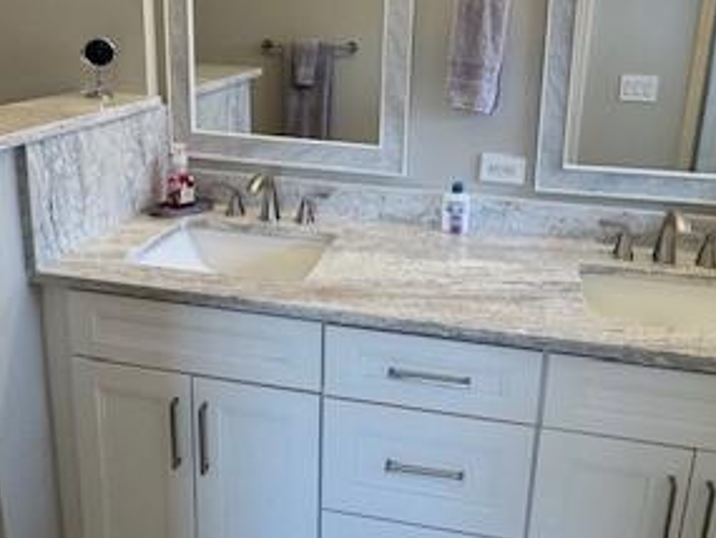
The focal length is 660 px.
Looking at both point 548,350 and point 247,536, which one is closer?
point 548,350

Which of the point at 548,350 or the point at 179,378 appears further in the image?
the point at 179,378

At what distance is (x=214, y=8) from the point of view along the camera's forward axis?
171cm

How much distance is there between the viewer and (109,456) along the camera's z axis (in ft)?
5.41

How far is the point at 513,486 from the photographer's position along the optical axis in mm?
1411

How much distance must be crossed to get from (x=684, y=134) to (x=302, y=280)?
1004 millimetres

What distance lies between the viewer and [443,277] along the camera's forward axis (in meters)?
1.48

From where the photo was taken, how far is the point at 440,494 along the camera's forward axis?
146cm

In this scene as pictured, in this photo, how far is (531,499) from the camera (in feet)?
4.62

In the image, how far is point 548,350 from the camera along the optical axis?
1.27m

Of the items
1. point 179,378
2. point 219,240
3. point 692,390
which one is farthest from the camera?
point 219,240

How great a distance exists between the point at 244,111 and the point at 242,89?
2.5 inches

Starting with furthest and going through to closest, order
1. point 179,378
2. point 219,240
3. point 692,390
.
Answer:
point 219,240, point 179,378, point 692,390

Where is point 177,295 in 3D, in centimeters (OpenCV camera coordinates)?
(-36, 4, 141)

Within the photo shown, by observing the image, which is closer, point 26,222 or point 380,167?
point 26,222

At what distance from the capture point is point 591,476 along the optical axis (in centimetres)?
136

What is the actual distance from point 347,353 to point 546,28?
0.90 metres

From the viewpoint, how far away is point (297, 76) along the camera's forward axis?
5.69 ft

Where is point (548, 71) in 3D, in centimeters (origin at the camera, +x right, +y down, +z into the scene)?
(48, -50, 155)

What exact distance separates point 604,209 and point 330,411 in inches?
32.9

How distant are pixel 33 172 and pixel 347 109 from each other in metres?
0.76

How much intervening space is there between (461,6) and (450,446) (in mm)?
1001

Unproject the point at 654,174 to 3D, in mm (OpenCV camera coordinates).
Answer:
(746, -243, 1585)
